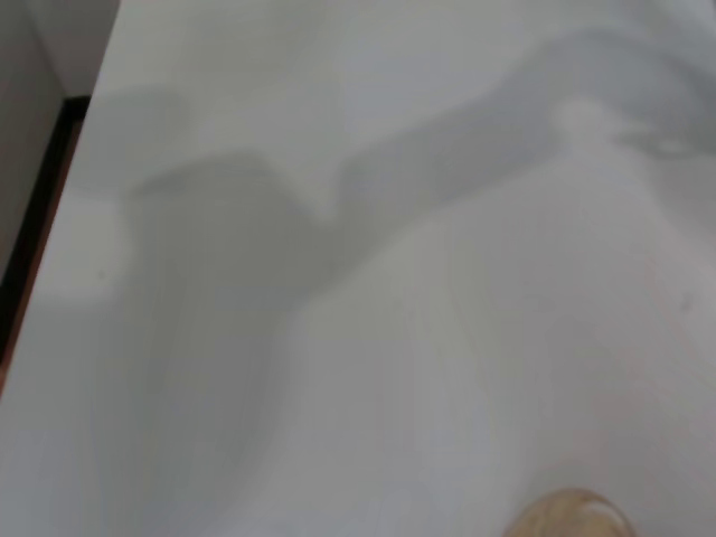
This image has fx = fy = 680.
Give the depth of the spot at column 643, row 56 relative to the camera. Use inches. 15.8in.
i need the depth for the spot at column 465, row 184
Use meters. 0.338m.
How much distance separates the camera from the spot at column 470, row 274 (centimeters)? 29.7cm.
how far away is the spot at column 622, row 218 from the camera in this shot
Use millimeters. 313mm.
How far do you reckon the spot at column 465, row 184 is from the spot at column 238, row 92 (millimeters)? 157mm.
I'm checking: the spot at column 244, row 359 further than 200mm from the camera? Yes.
